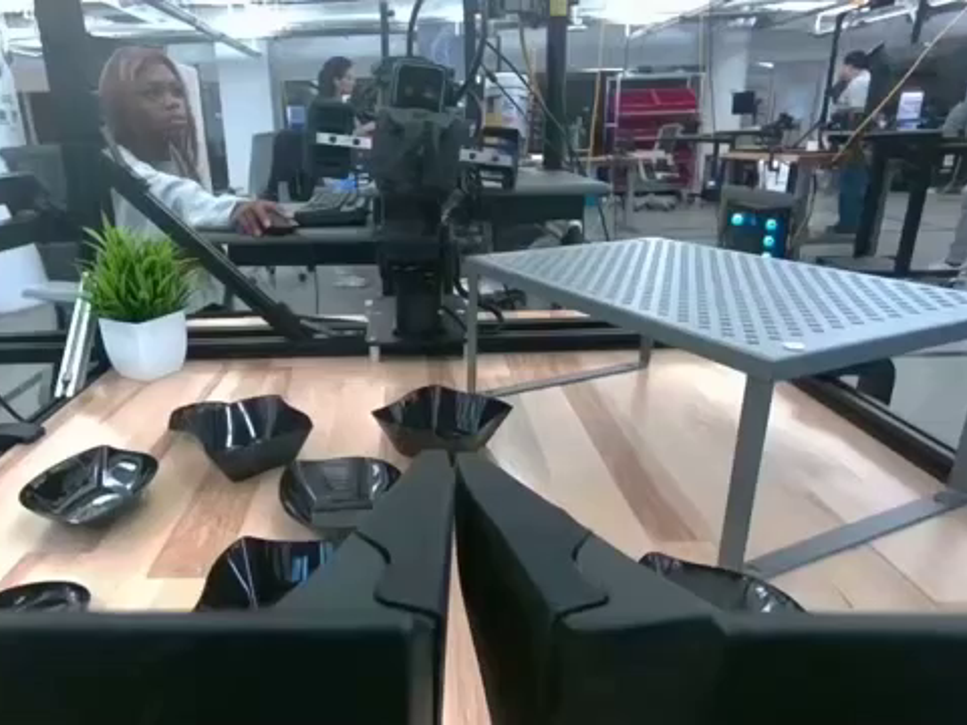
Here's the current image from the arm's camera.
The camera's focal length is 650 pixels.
What's the straight-line gap from fingertip to the glossy black mini plate at <87, 490> (mm)? Number only.
427
